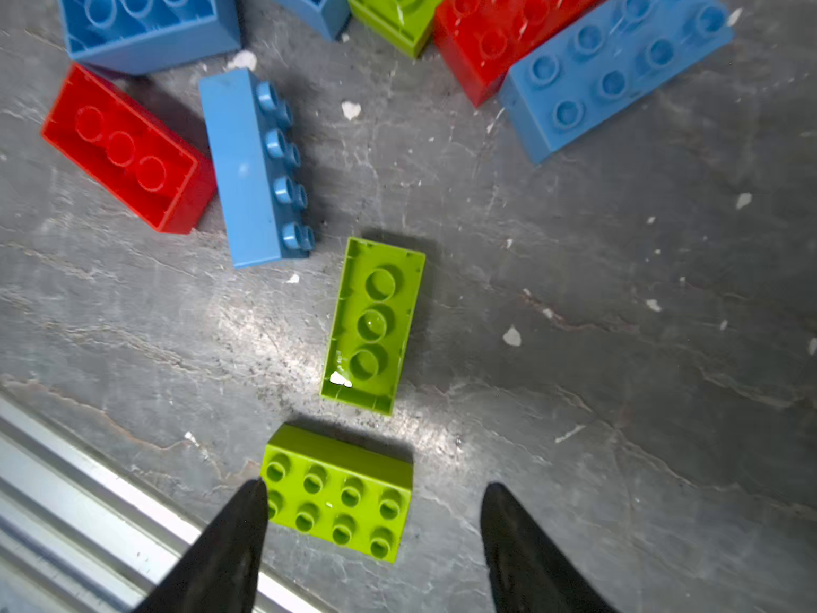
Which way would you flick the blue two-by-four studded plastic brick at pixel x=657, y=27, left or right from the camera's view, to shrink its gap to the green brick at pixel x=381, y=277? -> left
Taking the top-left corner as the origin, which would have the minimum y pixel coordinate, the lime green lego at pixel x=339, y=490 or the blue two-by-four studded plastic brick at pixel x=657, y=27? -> the blue two-by-four studded plastic brick
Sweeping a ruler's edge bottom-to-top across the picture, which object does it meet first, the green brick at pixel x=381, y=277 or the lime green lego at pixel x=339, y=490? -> the lime green lego
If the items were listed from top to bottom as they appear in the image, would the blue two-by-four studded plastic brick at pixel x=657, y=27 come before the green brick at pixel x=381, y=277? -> yes
